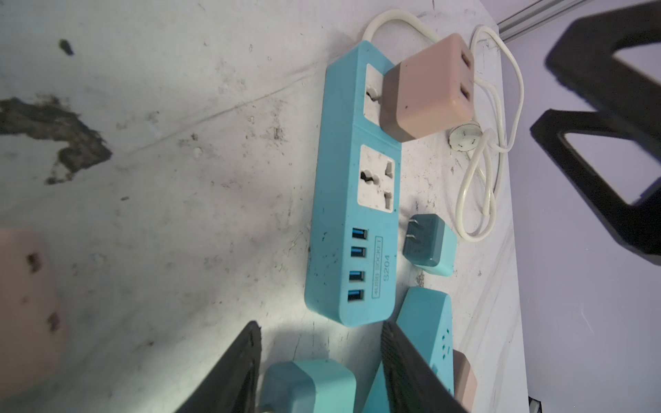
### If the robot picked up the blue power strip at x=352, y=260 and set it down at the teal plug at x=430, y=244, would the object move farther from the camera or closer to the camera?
Farther

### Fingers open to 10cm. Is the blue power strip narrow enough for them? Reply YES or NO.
YES

